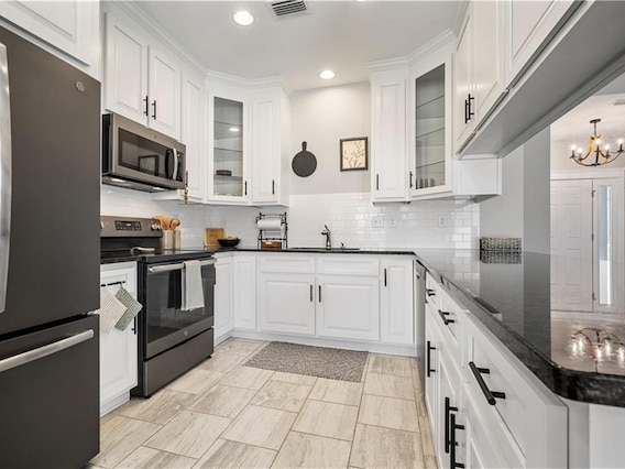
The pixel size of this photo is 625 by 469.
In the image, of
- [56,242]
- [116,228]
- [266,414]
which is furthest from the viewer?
[116,228]

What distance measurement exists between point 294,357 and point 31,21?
2576 millimetres

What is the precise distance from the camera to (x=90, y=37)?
1.45 m

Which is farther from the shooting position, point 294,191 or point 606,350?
point 294,191

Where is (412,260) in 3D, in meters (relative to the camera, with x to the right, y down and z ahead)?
(0.83, 0.22, 2.80)

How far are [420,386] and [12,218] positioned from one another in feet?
7.63

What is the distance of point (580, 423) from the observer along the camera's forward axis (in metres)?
0.40

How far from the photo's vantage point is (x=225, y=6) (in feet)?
7.53

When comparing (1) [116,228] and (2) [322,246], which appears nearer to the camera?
(1) [116,228]

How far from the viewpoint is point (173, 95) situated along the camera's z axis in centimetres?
277

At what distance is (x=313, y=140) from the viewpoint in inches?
145

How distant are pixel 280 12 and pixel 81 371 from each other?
249 centimetres

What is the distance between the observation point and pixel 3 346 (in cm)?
101

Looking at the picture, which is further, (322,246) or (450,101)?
(322,246)

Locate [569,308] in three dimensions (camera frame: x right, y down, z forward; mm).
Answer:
(534, 155, 712)

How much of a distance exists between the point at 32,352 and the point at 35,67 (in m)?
0.99

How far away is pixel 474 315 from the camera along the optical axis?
2.65 feet

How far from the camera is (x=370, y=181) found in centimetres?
347

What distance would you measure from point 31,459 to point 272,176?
2745 millimetres

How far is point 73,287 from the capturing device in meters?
1.26

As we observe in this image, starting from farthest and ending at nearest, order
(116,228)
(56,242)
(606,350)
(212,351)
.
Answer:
(212,351)
(116,228)
(56,242)
(606,350)

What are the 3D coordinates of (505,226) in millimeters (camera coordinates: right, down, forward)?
(1664, -72, 2929)

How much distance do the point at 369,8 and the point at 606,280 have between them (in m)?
2.20
